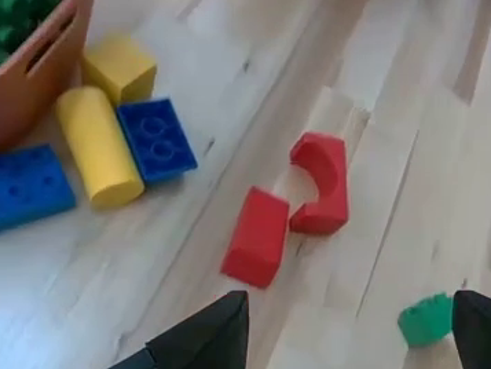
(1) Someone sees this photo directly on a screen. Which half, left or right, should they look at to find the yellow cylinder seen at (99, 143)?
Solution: Left.
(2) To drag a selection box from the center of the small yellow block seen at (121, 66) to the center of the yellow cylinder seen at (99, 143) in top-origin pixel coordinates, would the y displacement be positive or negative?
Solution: Positive.
